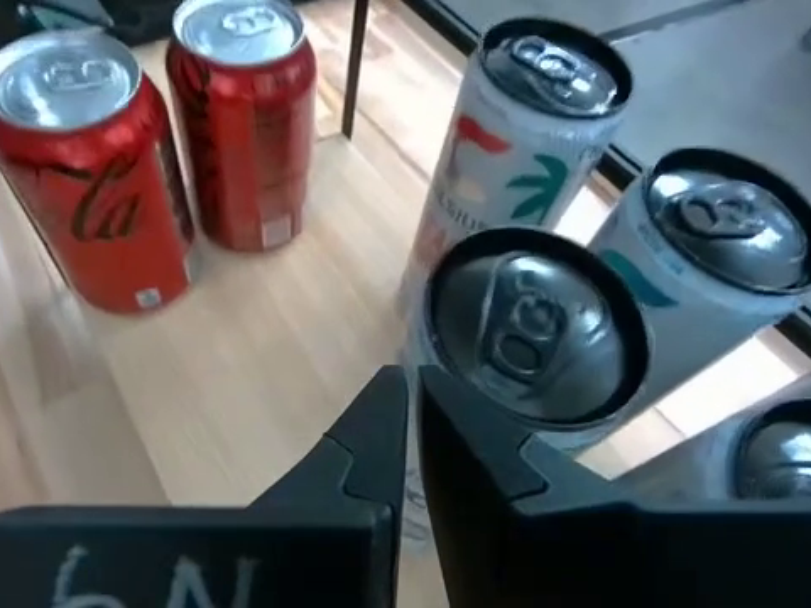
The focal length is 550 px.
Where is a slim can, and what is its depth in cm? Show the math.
Position in the image: (527, 323)
Edges: (427, 286), (643, 379)
Span in the image = sqrt((643 - 427)**2 + (379 - 286)**2) = 235 px
True span ~ 5.4 cm
Distance = focal length * true span / span in the image = 550 * 5.4 / 235 = 12.6 cm
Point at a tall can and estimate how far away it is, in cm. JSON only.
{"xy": [546, 81], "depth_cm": 18.0}
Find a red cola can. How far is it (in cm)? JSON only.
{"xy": [76, 119], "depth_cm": 19.0}
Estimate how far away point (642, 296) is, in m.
0.159
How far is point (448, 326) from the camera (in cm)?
12.9
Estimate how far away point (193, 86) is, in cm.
22.4
